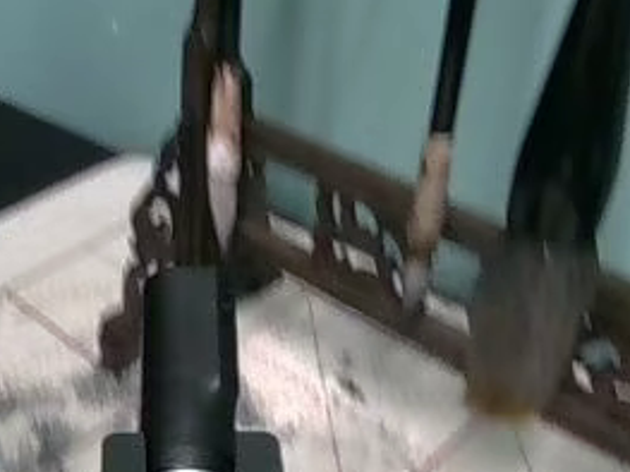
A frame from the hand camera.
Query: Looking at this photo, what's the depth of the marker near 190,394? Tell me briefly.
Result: About 16.4 cm from the camera.
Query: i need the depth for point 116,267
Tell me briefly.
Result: I'd say 39.0 cm.
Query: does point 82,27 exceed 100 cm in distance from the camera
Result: nope
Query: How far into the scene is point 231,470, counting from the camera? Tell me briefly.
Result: I'd estimate 16.1 cm.
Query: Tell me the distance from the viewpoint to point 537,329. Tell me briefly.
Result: Looks like 28.6 cm.
